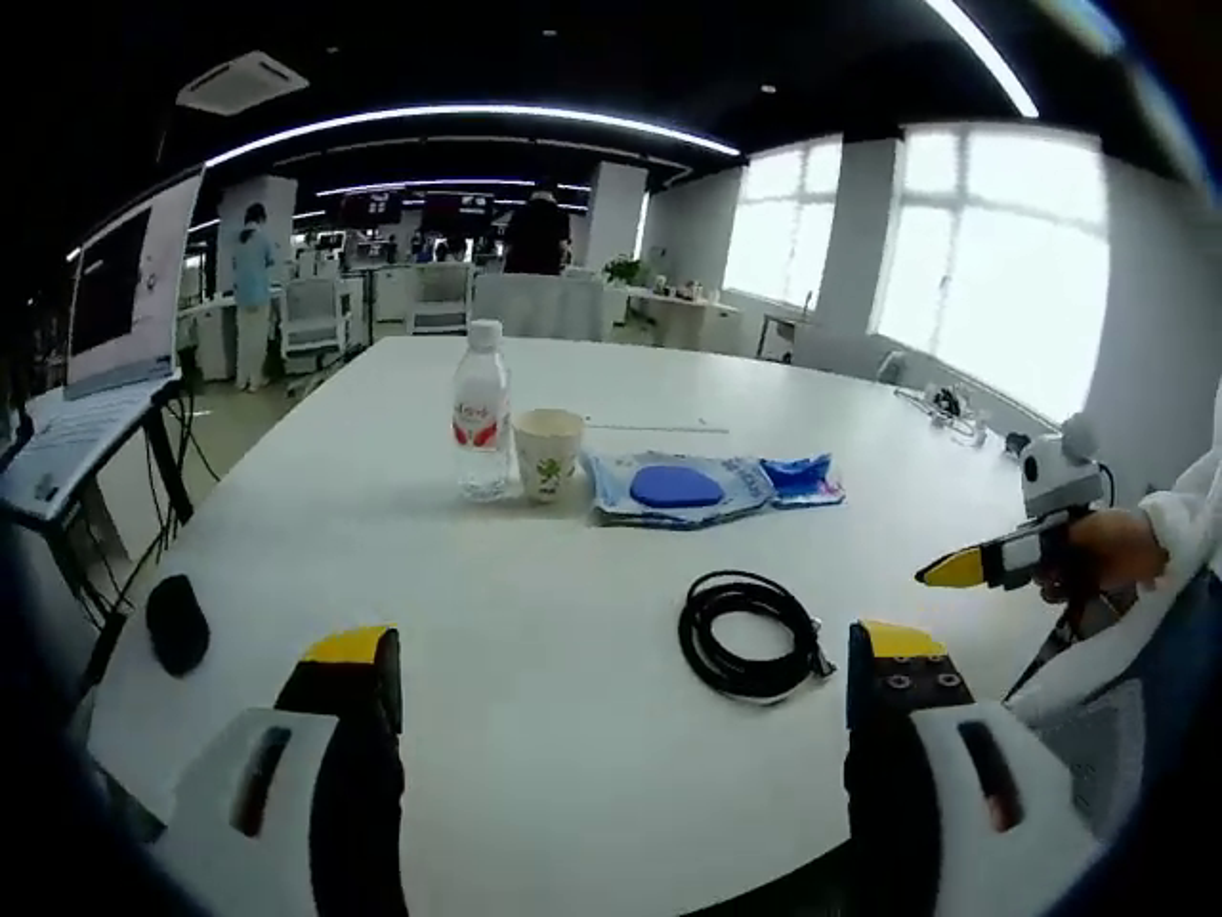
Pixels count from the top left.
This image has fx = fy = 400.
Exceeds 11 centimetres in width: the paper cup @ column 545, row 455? No
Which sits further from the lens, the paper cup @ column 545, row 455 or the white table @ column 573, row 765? The paper cup
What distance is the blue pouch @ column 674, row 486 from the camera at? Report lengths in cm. 44.7 centimetres
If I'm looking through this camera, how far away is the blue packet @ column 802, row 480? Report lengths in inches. 19.8 inches
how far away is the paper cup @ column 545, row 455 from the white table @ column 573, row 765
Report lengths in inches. 10.5 inches
